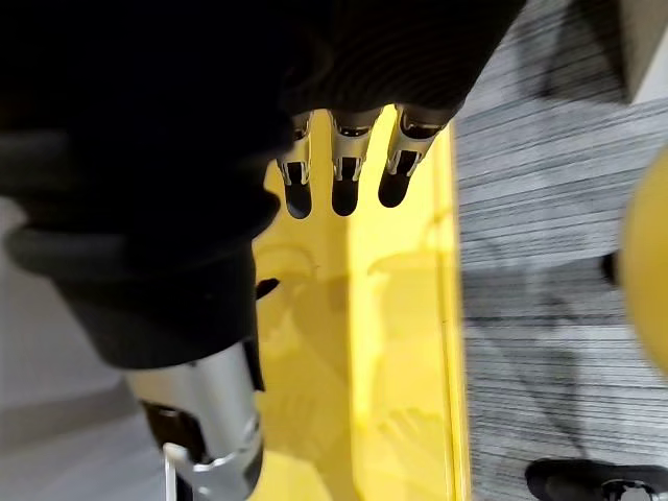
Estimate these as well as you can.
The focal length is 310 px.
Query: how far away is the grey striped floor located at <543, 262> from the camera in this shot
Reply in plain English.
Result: The grey striped floor located at <543, 262> has a depth from the camera of 522 millimetres.
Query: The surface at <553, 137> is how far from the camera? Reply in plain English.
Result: Looking through the camera, the surface at <553, 137> is about 505 millimetres away.
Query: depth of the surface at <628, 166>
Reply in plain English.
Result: The z-distance from the camera to the surface at <628, 166> is 455 millimetres.
